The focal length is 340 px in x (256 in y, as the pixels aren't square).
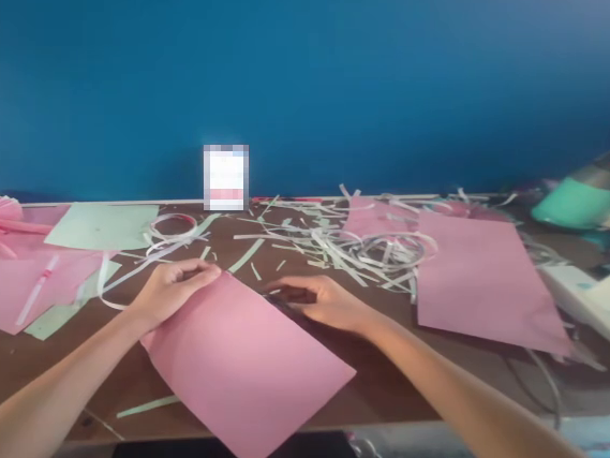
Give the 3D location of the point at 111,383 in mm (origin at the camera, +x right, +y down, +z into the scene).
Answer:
(-199, 216, 313)

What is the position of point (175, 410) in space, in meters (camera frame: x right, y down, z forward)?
(-0.124, 0.235, 0.307)

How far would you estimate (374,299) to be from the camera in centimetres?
51.2

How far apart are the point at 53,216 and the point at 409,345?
0.609 m

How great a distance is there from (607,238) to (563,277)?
24.1 cm

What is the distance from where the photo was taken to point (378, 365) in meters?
0.459

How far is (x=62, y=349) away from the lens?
330mm

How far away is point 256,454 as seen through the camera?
1.017 feet

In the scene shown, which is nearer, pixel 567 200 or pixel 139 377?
pixel 139 377

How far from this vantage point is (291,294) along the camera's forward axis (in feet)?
1.394

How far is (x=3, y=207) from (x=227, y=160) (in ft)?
1.375

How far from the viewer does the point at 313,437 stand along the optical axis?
1.488 ft

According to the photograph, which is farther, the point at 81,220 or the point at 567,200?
the point at 567,200

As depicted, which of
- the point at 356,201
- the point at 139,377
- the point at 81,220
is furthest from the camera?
the point at 356,201

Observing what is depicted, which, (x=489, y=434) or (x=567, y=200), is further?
(x=567, y=200)

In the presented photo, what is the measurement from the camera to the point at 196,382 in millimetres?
317

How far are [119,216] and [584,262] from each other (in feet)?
2.553

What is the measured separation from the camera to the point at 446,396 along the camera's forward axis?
0.364 metres

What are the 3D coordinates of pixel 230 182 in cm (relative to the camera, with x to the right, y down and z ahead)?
(-13.4, -10.9, 58.5)

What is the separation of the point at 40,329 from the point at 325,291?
0.350 m

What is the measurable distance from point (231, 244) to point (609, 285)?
1.590ft

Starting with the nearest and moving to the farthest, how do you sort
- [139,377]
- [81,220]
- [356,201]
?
[139,377]
[81,220]
[356,201]

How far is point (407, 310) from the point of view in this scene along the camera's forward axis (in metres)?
0.500
